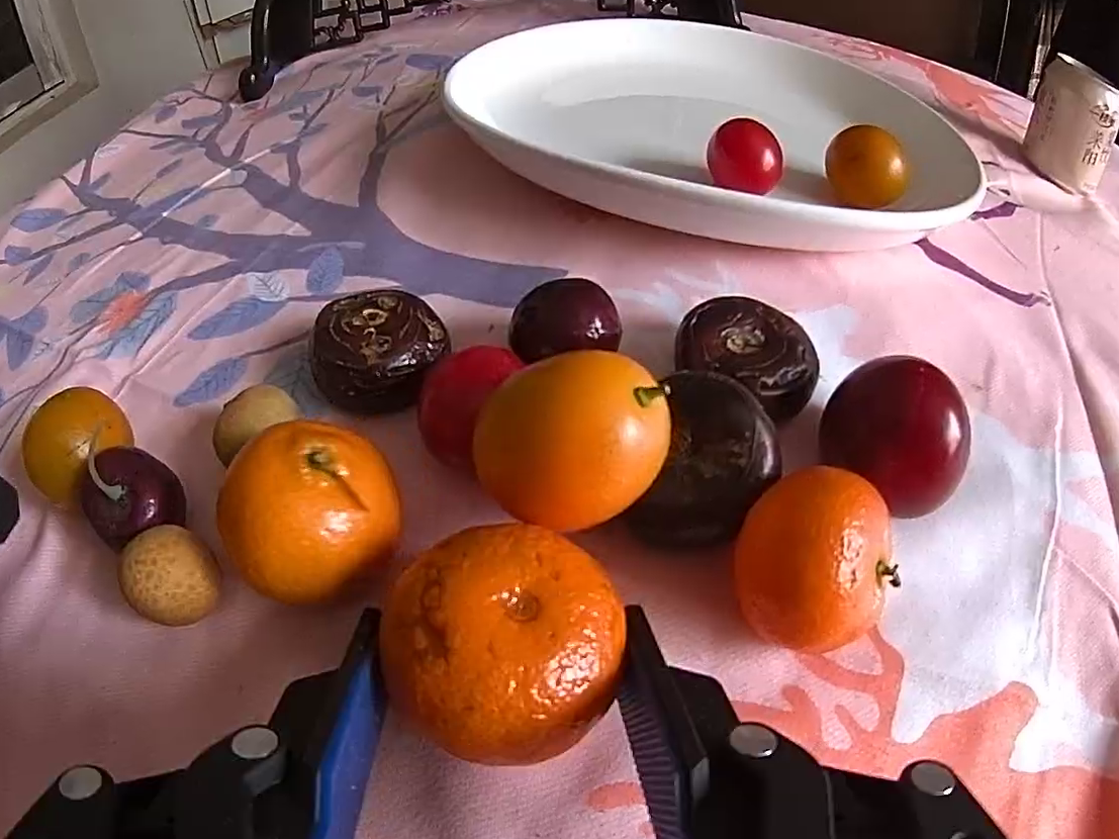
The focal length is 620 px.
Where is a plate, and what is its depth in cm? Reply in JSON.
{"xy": [608, 110], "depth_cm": 27.8}
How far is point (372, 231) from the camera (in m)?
0.226
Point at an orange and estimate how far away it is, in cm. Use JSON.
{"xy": [501, 630], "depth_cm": 9.7}
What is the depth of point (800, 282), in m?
0.191
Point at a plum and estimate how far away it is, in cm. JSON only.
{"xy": [563, 315], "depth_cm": 15.9}
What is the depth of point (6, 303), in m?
0.249
